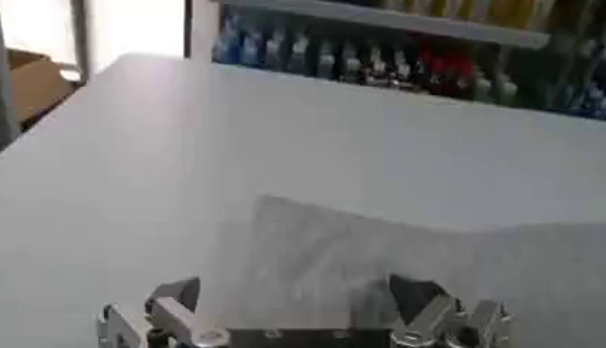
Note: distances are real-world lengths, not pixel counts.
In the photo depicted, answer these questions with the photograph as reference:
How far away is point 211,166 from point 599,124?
44.2 cm

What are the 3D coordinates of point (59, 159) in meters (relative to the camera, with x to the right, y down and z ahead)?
(-0.177, -0.010, 0.327)

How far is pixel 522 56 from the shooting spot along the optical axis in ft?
4.47

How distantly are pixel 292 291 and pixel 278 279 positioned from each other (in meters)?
0.01

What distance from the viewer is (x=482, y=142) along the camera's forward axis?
0.46 m

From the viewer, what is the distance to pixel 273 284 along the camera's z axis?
0.26 m

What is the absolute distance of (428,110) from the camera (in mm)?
509

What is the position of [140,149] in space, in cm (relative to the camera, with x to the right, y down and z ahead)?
(-12.7, -1.9, 35.6)

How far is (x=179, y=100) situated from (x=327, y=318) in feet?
0.92

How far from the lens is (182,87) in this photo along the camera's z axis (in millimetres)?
467

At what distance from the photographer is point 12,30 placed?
1953mm

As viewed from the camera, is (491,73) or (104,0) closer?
(491,73)

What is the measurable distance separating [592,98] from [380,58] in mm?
592

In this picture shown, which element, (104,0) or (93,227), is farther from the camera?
(104,0)

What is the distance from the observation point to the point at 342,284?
265 mm

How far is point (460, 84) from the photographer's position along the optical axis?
4.234 feet

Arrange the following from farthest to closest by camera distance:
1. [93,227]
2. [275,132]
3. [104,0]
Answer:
[104,0] → [275,132] → [93,227]

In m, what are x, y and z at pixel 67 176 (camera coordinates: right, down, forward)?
(-0.163, 0.002, 0.313)

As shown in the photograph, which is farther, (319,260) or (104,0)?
(104,0)

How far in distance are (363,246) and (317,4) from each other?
100.9 centimetres

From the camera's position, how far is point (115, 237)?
269 millimetres

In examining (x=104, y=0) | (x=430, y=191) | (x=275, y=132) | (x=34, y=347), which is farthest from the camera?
(x=104, y=0)

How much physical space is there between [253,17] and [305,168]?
1.20 meters
